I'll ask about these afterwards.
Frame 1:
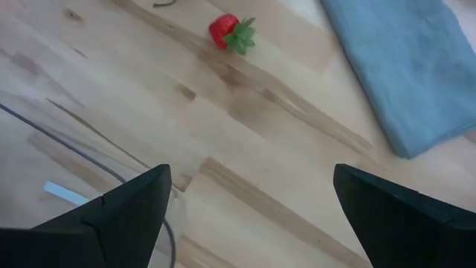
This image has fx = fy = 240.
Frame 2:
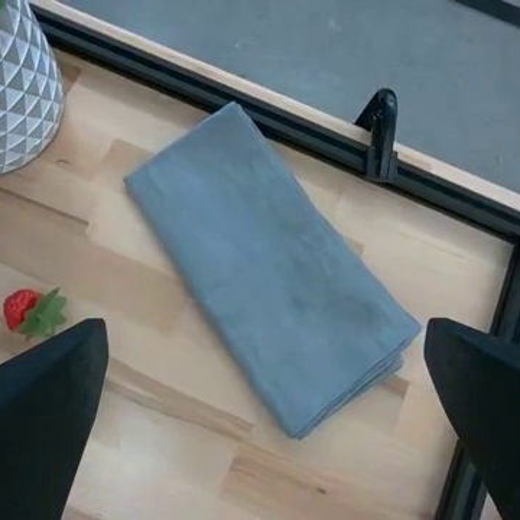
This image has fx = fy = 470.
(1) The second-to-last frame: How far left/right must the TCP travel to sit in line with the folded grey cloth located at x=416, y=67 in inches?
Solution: The left-right offset of the folded grey cloth located at x=416, y=67 with respect to the end effector is 6.9 in right.
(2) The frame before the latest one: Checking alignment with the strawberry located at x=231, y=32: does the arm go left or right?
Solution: Compared with the jaws, the strawberry located at x=231, y=32 is off to the left.
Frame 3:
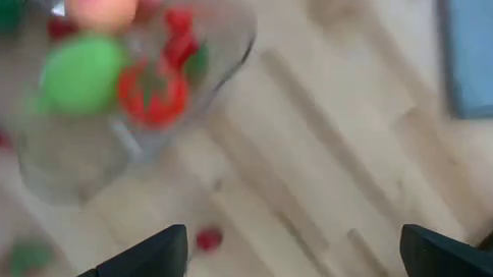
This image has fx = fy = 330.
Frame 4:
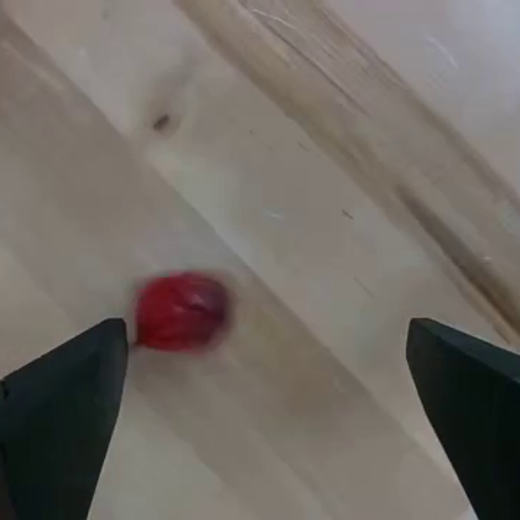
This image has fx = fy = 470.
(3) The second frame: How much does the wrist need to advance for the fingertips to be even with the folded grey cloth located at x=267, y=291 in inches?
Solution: Along the tool axis, the folded grey cloth located at x=267, y=291 sits beyond the tool tip by 9.3 in.
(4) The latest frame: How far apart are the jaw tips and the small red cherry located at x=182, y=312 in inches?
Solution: Measured at the fingertips, my distance to the small red cherry located at x=182, y=312 is 1.0 in.
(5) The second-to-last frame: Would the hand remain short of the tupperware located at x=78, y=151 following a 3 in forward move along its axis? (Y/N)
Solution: Y
